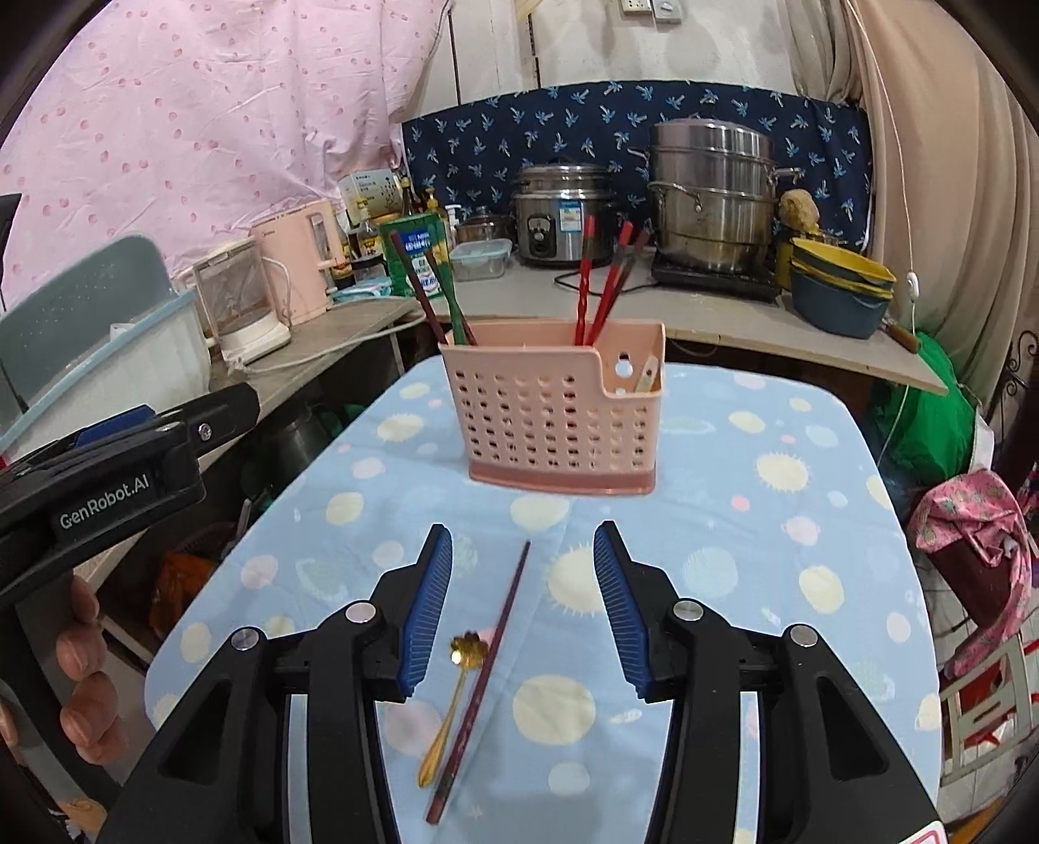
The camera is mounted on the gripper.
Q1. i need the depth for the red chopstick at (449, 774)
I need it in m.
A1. 0.180 metres

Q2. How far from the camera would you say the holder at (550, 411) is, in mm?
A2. 334 millimetres

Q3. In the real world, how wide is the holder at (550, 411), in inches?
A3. 7.0 inches

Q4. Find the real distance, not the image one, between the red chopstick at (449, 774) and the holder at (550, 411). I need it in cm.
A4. 28.5 centimetres

